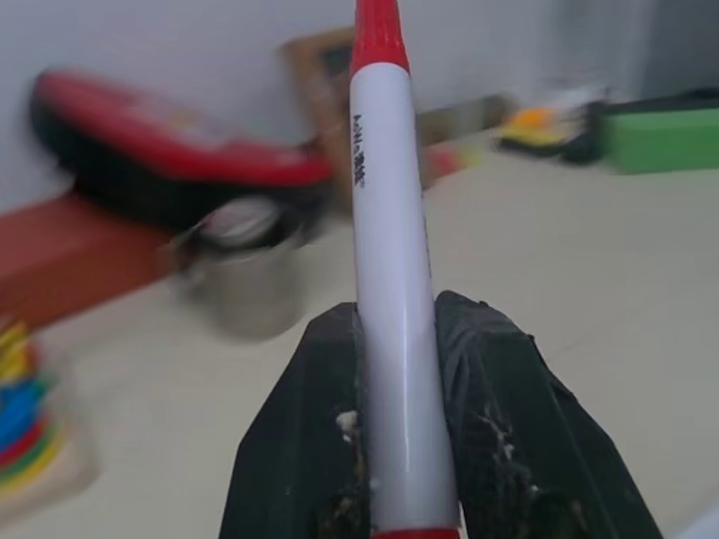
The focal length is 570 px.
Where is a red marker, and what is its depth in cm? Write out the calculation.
Position in the image: (390, 281)
Endpoints: (357, 284), (431, 280)
Size in pixels = sqrt((431 - 357)^2 + (284 - 280)^2) = 74 px
Physical size: about 1.3 cm
Distance = focal length * physical size / size in pixels = 570 * 1.3 / 74 = 10.0 cm
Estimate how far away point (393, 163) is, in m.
0.110
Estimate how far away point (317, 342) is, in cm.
7.9
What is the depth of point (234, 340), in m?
0.400
